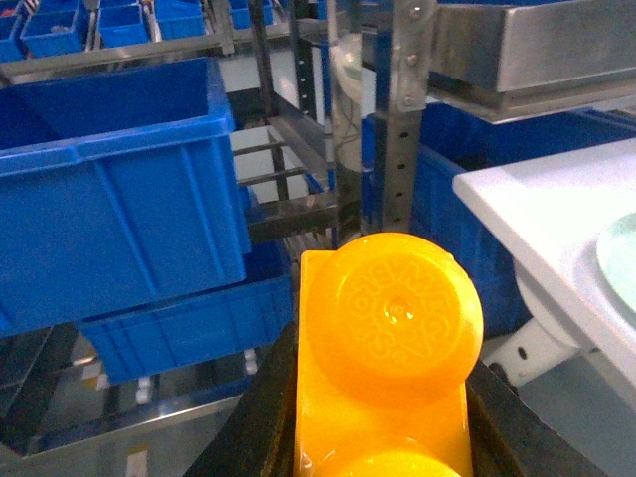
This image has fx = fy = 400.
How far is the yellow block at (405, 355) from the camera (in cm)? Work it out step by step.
Real size ≈ 3.1 cm
Endpoints: (298, 353), (477, 358)
Apparent size = √((477 − 298)² + (358 − 353)²) = 179 px
Depth = focal length × real size / apparent size = 400 × 3.1 / 179 = 6.9 cm
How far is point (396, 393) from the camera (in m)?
0.066
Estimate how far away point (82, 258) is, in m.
0.354
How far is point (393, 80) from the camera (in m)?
0.499
